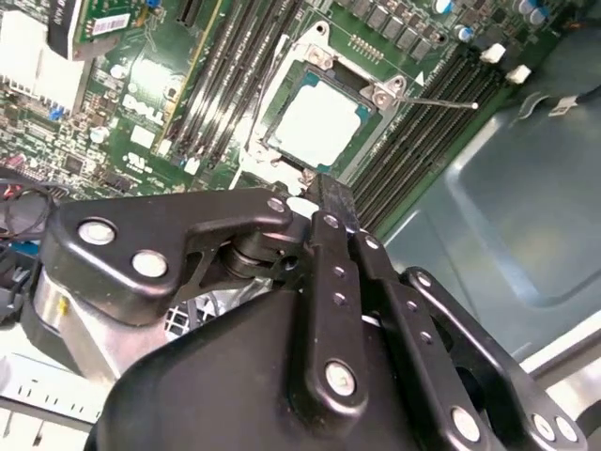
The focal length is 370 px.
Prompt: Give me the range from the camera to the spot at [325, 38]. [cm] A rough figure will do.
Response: 21 cm

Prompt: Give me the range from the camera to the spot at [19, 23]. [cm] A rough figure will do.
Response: 20 cm

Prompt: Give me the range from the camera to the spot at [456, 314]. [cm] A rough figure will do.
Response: 11 cm

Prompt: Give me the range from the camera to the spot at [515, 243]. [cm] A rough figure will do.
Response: 18 cm

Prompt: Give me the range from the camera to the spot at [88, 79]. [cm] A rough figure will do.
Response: 23 cm

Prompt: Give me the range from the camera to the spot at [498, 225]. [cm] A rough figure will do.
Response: 19 cm

